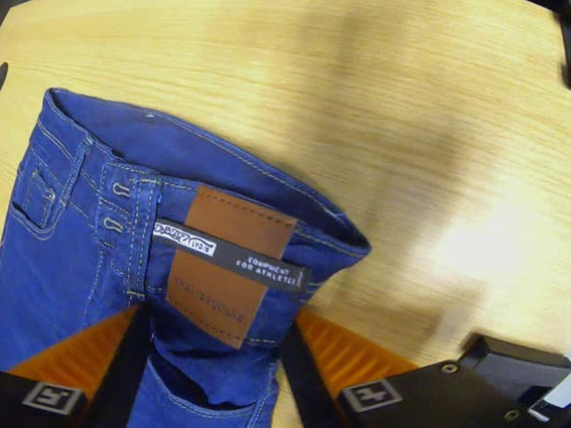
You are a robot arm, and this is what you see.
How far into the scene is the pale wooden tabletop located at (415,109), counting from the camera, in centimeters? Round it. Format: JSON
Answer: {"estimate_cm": 14}
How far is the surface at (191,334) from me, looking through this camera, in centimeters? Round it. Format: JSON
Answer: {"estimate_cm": 13}
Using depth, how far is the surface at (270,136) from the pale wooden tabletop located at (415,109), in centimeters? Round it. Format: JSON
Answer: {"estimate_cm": 8}
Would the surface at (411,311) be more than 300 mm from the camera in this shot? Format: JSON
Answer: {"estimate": false}
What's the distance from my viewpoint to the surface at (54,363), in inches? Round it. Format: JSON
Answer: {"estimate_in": 3}
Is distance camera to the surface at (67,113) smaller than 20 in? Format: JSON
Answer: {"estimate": true}
